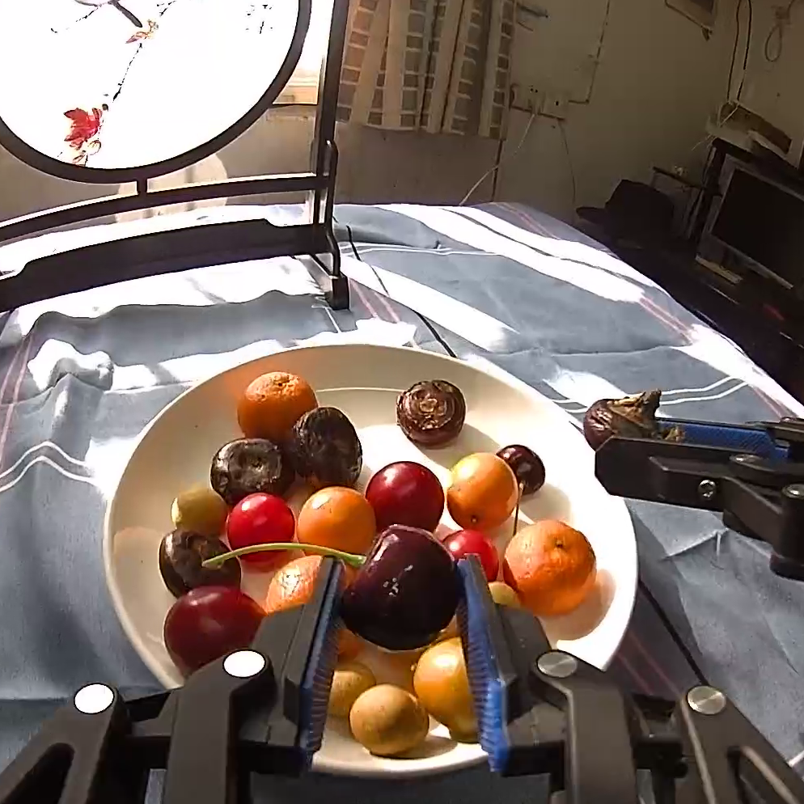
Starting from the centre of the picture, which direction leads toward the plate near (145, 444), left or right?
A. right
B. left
B
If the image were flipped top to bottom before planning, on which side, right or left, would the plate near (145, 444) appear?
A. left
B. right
A
